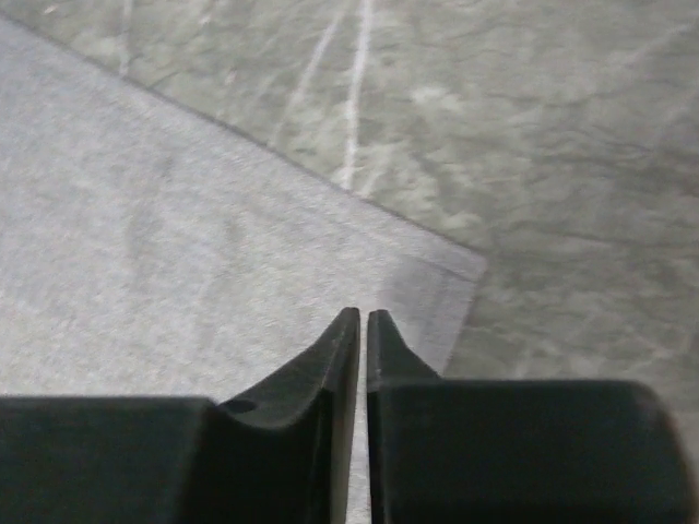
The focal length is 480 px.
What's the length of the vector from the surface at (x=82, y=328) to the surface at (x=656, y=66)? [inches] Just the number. 9.5
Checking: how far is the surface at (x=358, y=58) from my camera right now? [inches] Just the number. 7.1
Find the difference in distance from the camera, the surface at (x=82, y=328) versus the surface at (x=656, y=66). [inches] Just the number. 1.5
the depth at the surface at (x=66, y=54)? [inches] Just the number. 8.0
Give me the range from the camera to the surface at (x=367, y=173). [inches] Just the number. 7.0
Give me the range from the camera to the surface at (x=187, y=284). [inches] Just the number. 7.5
